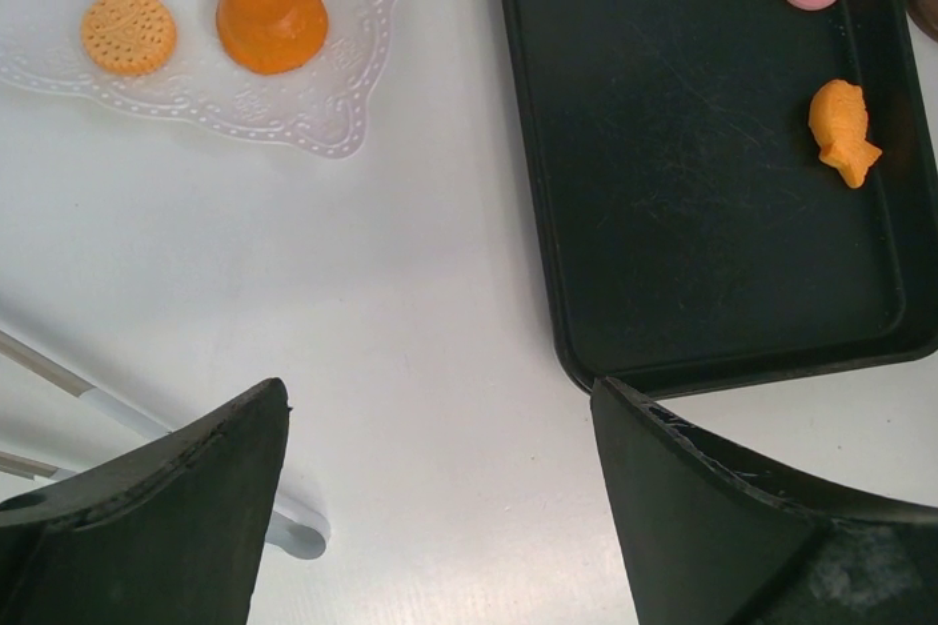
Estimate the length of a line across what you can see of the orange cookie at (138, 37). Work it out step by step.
True size ≈ 4.9 cm
Edges: (81, 37), (175, 37)
Apparent size = 175 - 81 = 94 px
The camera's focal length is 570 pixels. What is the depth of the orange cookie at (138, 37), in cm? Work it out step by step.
Depth = focal length · true size / apparent size = 570 · 4.9 / 94 = 29.7 cm
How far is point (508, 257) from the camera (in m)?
0.332
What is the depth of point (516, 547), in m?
0.318
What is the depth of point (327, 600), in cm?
30.7
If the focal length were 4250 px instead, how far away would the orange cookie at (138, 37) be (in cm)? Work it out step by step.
Depth = focal length · true size / apparent size = 4250 · 4.9 / 94 = 221.5 cm
